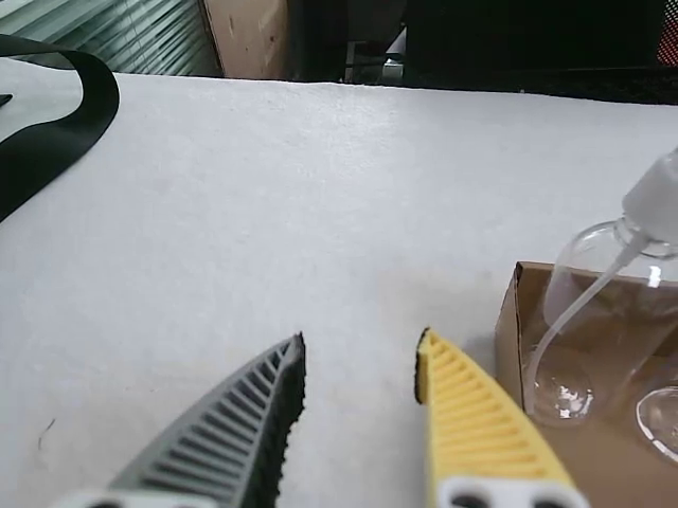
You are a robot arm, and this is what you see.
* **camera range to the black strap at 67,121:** 0.41m
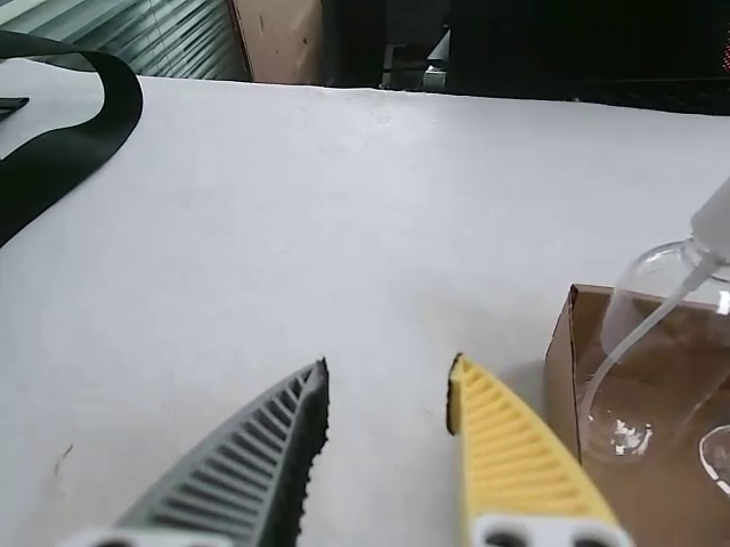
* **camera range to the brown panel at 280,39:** 1.12m
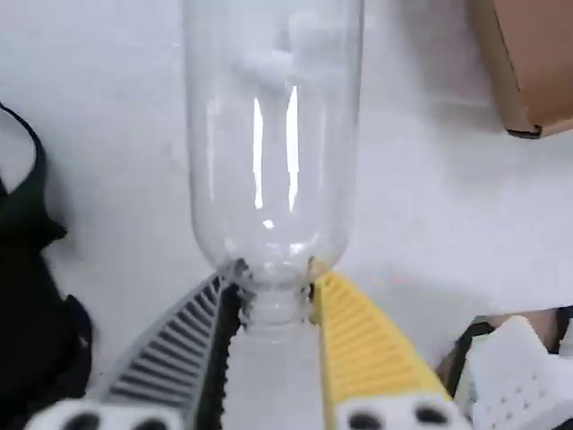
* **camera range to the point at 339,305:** 0.11m
